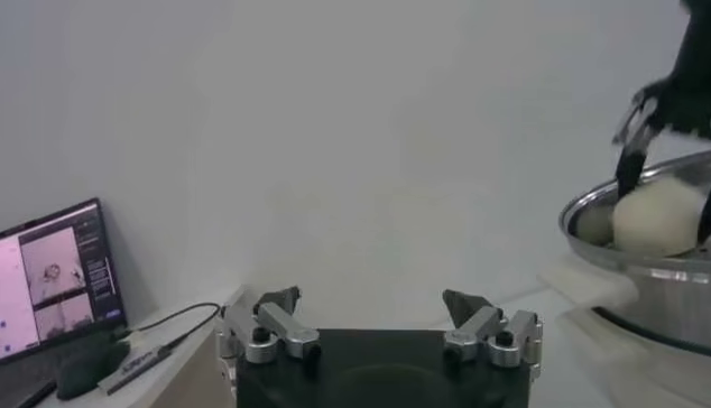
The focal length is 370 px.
Operator: How far from the camera would you say point (x=542, y=231) is, in millimeters? Answer in a sentence.
Robot: Point (x=542, y=231) lies at roughly 665 mm from the camera.
Operator: Estimate the distance between the camera and point (x=193, y=43). I need it in millimeters. Answer in a sentence.
Robot: The range from the camera to point (x=193, y=43) is 664 mm.
Operator: Give me the direct distance from point (x=596, y=86) to point (x=25, y=302). I need it in millimeters. Answer in a sentence.
Robot: Point (x=25, y=302) lies at a distance from point (x=596, y=86) of about 1111 mm.
Operator: So is point (x=31, y=240) further from the camera than 1500 mm, would you say? Write 1 for yes and 0 for no.
Robot: 0
Operator: Depth ordering question: point (x=642, y=281) in front of point (x=25, y=302) relative to the camera? Write 1 for yes and 0 for no.
Robot: 1
